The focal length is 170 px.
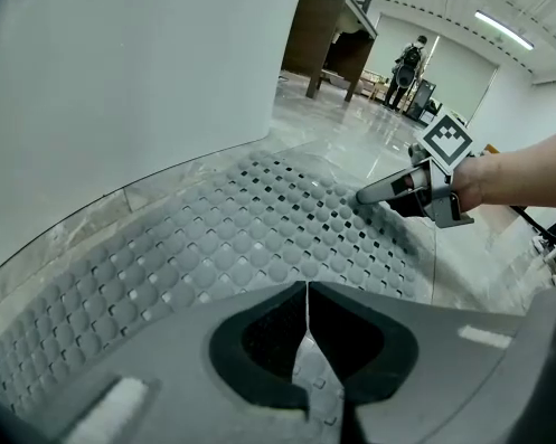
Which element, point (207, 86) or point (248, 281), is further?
point (207, 86)

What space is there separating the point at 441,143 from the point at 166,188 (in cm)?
40.8

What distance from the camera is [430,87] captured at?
2334 mm

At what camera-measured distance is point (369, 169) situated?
417 mm

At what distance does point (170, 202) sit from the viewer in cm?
23.2

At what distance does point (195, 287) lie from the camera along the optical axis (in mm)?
171

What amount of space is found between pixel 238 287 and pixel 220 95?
1.024ft

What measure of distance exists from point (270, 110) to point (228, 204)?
0.283m

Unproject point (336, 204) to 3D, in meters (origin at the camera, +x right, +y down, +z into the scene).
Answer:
(0.102, -0.031, 0.283)

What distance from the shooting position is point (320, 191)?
297 millimetres

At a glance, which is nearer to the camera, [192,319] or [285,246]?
[192,319]

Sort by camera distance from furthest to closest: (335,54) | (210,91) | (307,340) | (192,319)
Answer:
(335,54)
(210,91)
(307,340)
(192,319)

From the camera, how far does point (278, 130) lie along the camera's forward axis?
46.2cm

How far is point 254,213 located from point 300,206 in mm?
74

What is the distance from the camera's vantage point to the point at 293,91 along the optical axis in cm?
102.3

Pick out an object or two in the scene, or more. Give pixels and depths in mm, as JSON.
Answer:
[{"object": "mat", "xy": [223, 243], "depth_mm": 208}]

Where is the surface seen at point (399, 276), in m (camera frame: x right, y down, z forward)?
(0.178, 0.088, 0.210)

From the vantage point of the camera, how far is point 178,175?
27.3 cm
